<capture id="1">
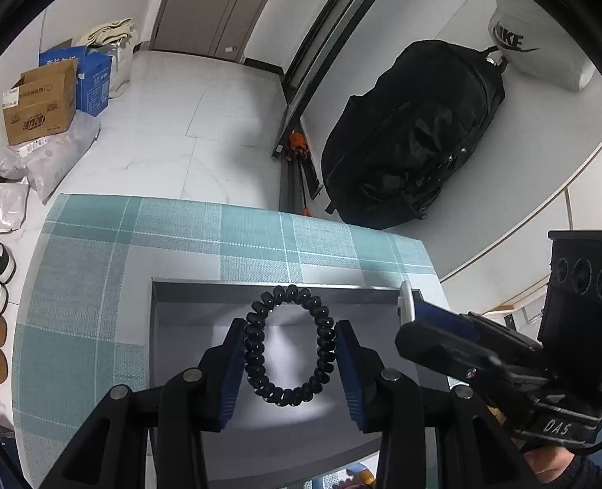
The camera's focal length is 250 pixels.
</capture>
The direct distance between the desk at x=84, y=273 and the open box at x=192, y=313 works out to 9.1 centimeters.
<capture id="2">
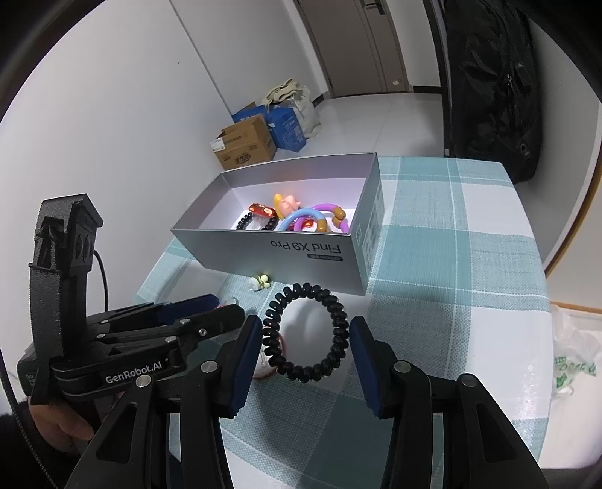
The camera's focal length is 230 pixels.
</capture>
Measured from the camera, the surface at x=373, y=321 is 14.9 centimeters away.
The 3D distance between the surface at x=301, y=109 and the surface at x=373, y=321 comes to 150.1 centimeters.
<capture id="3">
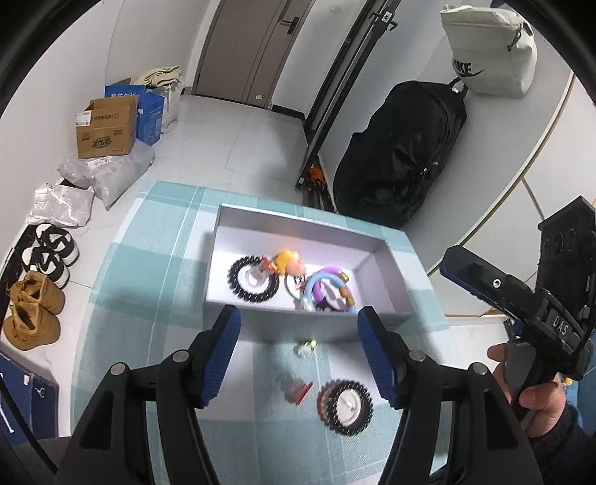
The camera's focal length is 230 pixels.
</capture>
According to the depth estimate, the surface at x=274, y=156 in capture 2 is 110.2 centimeters from the camera.
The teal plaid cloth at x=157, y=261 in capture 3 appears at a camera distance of 19.3 centimeters.
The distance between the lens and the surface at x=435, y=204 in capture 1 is 47.5 centimeters.
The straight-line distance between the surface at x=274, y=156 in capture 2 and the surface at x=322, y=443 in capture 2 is 120.0 centimeters.
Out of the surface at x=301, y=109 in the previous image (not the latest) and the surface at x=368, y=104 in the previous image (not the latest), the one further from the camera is the surface at x=368, y=104 in the previous image (not the latest).
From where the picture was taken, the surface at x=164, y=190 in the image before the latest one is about 88.9 centimeters away.
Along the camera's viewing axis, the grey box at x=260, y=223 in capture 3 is 21.0 centimeters out.
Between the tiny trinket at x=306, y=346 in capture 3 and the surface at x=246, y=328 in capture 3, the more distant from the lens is the tiny trinket at x=306, y=346 in capture 3.
